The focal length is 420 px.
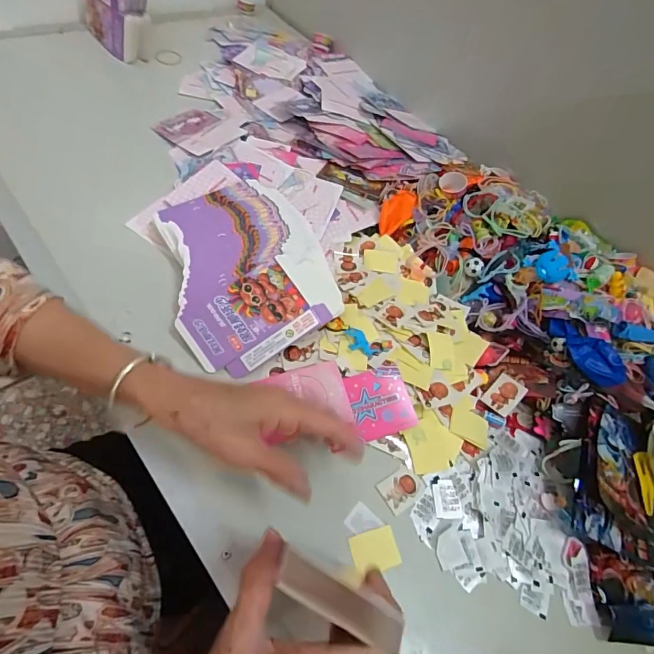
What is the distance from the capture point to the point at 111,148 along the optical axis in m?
0.63

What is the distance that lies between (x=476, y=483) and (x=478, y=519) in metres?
0.03

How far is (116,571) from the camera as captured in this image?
338 mm

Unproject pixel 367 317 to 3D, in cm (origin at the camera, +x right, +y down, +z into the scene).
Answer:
(4.3, -1.0, 44.9)

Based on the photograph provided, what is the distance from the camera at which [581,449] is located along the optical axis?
0.38 m

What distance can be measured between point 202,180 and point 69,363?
12.30 inches

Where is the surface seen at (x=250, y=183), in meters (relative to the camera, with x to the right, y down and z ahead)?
(-0.092, -0.174, 0.506)

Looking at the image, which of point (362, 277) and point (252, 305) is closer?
point (252, 305)

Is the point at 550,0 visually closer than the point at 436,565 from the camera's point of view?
No

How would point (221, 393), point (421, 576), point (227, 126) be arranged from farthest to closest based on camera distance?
point (227, 126)
point (421, 576)
point (221, 393)

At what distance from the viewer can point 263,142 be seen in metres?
0.59

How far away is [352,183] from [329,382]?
0.29 metres

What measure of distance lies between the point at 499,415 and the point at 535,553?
12.4 cm

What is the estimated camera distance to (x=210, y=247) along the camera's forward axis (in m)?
0.45

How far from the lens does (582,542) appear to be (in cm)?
37.1

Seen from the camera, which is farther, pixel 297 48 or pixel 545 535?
pixel 297 48

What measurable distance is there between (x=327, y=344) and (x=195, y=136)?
369 mm

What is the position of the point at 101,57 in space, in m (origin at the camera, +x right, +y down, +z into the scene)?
(-0.363, -0.433, 0.671)

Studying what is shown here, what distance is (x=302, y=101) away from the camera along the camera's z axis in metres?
0.66

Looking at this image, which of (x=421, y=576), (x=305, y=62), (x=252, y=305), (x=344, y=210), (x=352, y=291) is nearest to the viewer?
(x=421, y=576)

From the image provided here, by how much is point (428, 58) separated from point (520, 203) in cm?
38.1

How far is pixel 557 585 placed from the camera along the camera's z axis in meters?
0.35

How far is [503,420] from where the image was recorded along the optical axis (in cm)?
42.2
